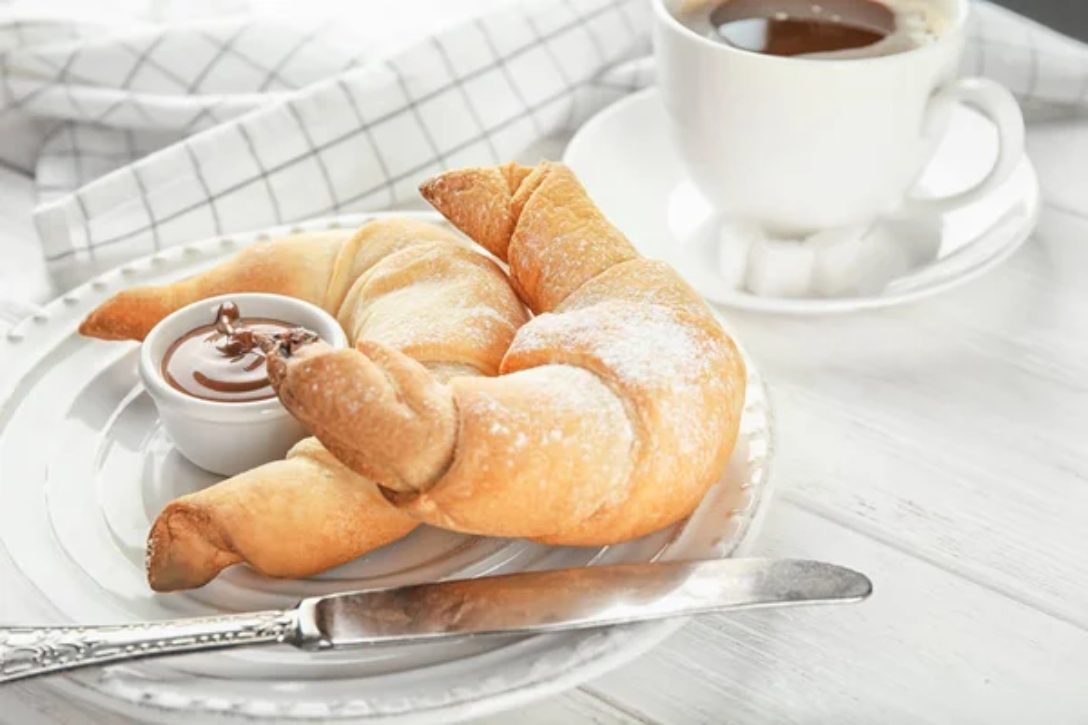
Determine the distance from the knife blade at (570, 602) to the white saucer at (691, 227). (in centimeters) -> Approximately 22.6 centimeters
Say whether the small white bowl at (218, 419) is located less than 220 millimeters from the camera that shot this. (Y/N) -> N
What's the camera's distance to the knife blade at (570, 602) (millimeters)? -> Approximately 447 millimeters
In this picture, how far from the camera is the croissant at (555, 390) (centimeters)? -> Approximately 45.8 centimeters
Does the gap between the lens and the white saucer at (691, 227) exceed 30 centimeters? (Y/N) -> Y
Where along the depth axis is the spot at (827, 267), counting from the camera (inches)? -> Approximately 24.0 inches
